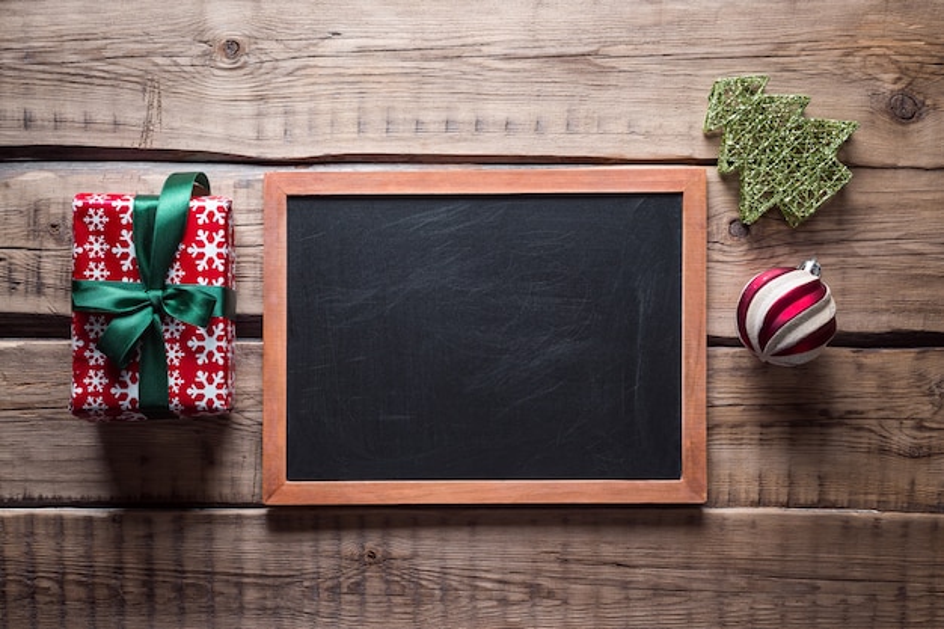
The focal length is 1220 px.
Prompt: What's the distance to the gift box from the camera position? No need to be exact.
Response: about 812 mm

Prompt: How far is the green christmas tree ornament located at <775, 148> from where the picture was taken? No need to be exact.
Response: about 840 mm

Prompt: Camera-to-wooden frame of chalkboard range? No need to be exact.
Response: about 850 mm

Prompt: what depth is the red and white striped ball at
No need to be exact.
Response: about 792 mm

Prompt: What distance is the green ribbon bow from the camera at? No need to be exact.
Response: about 814 mm

